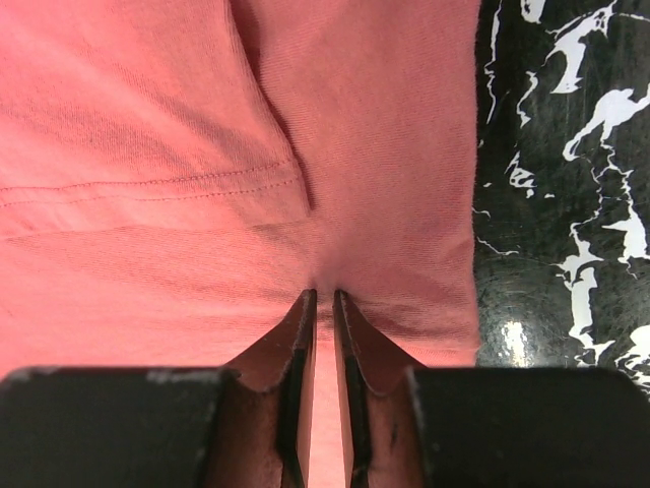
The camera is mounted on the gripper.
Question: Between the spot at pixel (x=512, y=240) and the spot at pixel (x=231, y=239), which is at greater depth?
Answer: That's the spot at pixel (x=231, y=239).

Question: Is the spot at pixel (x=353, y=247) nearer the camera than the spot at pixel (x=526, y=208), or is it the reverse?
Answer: The nearer one is the spot at pixel (x=526, y=208).

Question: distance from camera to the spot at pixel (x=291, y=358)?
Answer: Somewhere near 0.086 m.

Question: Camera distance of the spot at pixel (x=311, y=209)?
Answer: Looks like 0.135 m.

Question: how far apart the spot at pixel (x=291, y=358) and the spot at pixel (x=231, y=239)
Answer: 0.073 m

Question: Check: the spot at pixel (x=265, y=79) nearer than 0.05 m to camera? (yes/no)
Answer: No

